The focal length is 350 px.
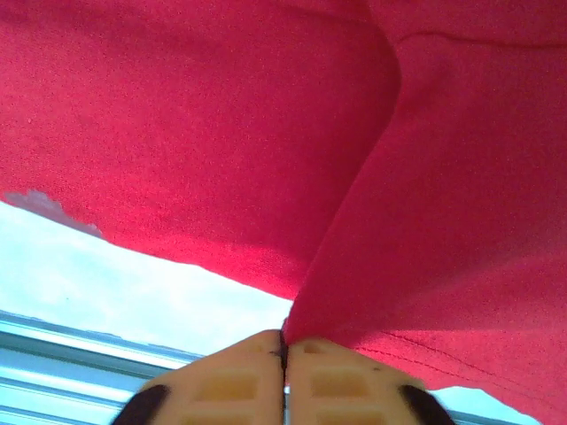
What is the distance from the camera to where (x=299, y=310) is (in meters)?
0.102

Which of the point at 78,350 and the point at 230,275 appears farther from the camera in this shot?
the point at 78,350

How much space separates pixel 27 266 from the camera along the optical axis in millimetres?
143

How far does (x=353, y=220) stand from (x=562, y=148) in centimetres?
5.5

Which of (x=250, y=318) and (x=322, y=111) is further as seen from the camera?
(x=250, y=318)

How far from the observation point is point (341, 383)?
2.82 inches

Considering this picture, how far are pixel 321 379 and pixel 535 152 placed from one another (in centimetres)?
7.8

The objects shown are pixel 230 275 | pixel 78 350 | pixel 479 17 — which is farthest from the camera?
pixel 78 350

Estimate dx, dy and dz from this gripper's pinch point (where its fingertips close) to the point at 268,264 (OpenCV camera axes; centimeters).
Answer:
(-0.6, -1.9, 2.9)

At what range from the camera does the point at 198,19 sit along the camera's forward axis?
0.277ft

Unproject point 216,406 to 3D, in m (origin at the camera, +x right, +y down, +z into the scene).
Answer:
(-0.011, 0.032, 0.058)

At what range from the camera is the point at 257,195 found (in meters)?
0.108

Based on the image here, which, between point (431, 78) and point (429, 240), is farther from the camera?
point (429, 240)

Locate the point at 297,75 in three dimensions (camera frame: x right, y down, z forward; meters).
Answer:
(0.003, -0.036, 0.089)

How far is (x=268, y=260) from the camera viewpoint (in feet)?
0.397

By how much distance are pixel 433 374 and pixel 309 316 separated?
80mm

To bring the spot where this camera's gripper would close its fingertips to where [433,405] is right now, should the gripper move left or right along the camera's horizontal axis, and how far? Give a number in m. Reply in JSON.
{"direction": "right", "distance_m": 0.024}

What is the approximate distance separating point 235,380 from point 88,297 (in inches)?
4.29

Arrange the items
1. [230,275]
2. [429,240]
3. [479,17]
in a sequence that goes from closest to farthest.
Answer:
[479,17]
[429,240]
[230,275]

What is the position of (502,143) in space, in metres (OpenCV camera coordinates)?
(0.056, -0.019, 0.089)

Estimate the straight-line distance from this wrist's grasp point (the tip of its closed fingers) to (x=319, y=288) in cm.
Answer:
2.1

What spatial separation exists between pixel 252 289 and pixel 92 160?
7.4 cm

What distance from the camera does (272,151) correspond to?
0.329 ft

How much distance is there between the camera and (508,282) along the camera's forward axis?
4.39 inches

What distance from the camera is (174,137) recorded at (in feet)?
0.330

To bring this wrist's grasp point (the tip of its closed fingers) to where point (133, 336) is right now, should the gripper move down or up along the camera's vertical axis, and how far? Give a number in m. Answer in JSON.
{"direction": "down", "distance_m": 0.020}
